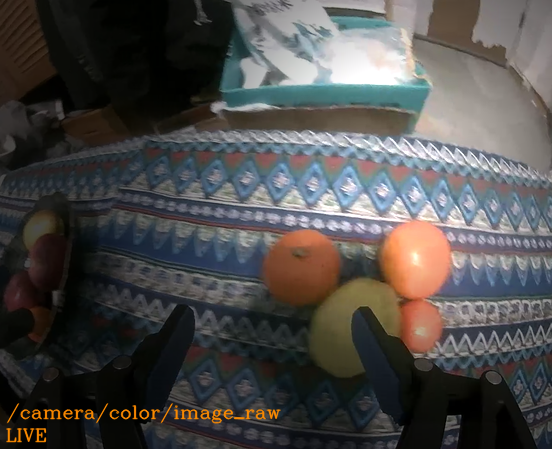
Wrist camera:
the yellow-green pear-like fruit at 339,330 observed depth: 16.8cm.
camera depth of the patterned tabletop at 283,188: 27.1cm.
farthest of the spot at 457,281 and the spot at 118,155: The spot at 118,155.
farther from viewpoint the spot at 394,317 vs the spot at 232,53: The spot at 232,53.
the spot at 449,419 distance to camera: 15.4cm.
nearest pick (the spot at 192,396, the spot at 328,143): The spot at 192,396.
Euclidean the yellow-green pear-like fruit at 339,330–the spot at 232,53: 49.5cm.
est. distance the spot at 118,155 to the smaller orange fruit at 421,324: 41.3cm.
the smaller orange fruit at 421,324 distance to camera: 17.2cm.
